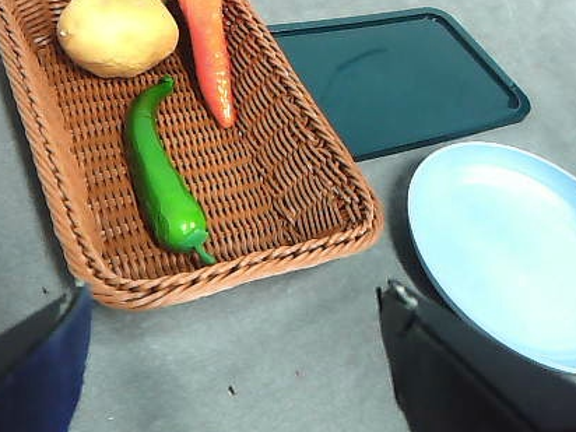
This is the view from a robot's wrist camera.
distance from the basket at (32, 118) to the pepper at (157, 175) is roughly 3.2 inches
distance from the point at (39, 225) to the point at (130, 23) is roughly 6.0 inches
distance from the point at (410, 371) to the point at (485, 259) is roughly 15.6 inches
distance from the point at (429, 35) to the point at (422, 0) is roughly 2.7 inches
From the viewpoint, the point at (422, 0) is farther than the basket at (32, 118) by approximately 13.4 inches.
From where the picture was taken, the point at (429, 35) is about 25.8 inches away.
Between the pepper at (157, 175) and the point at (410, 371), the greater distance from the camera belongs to the pepper at (157, 175).
